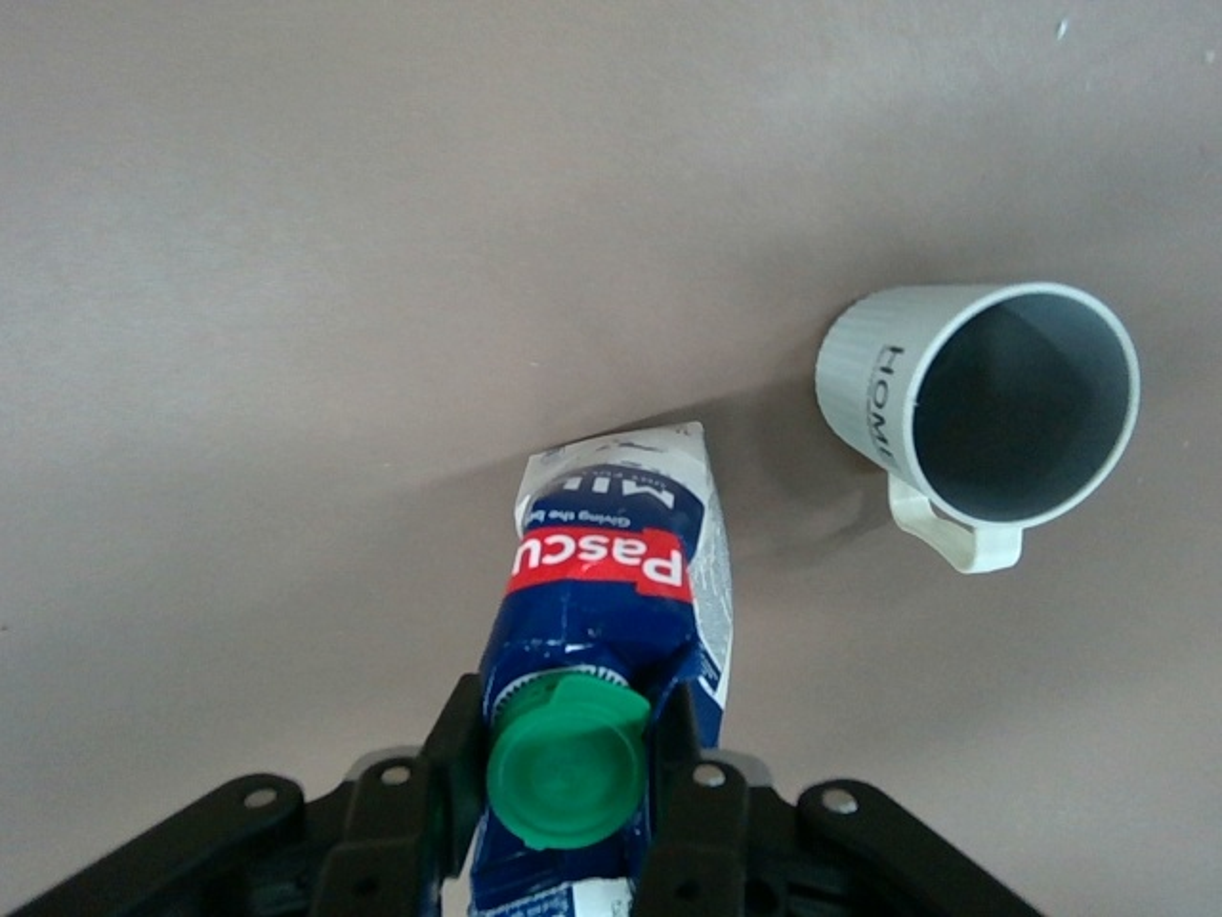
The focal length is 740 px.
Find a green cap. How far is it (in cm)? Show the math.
Location: (568, 767)
Endpoints: (561, 849), (572, 671)
Apparent size = sqrt((572 - 561)^2 + (849 - 671)^2) = 178 px
Actual size: about 3.2 cm
Depth = focal length * actual size / apparent size = 740 * 3.2 / 178 = 13.3 cm
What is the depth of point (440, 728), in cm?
13.6
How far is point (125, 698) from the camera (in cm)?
34.5
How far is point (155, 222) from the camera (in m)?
0.29
